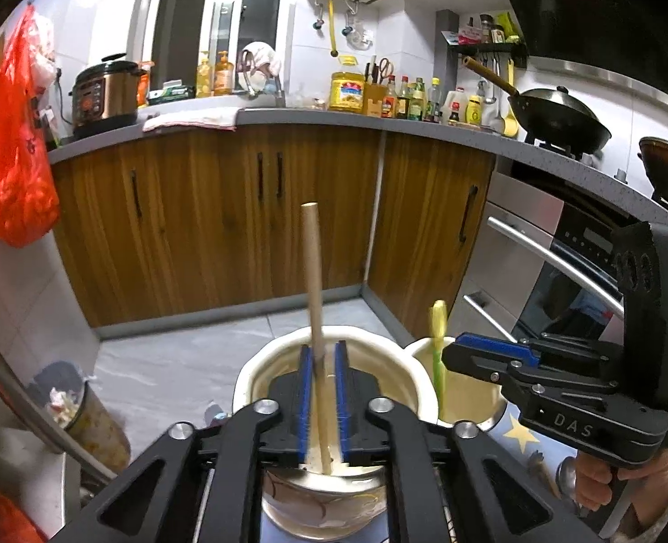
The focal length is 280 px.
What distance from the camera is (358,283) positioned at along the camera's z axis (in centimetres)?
124.0

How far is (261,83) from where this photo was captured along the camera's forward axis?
980 mm

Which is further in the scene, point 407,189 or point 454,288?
point 407,189

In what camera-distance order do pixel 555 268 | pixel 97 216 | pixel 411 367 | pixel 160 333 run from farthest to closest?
pixel 160 333 > pixel 97 216 > pixel 555 268 > pixel 411 367

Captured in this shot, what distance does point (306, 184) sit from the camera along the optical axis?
907 mm

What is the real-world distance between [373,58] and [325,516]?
5.041 ft

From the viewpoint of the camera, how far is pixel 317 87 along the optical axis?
117.2 centimetres

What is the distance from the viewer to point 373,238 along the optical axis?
1.115 m

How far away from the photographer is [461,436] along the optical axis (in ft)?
0.199

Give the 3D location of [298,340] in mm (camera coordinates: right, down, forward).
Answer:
(-17, 33, 131)

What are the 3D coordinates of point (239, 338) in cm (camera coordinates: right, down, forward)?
(-36.6, 25.8, 101.0)

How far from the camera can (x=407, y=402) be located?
0.392 feet

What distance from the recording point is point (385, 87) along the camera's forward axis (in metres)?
1.100

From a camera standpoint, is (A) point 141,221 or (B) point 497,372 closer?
(B) point 497,372

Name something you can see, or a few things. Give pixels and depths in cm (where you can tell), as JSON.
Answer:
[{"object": "wooden stick", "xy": [311, 256]}, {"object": "trash bin", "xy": [82, 403]}, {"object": "metal handle", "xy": [550, 256], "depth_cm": 40.8}]

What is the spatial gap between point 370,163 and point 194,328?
37.06 inches

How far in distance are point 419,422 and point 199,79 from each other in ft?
4.900

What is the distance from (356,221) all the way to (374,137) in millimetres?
334
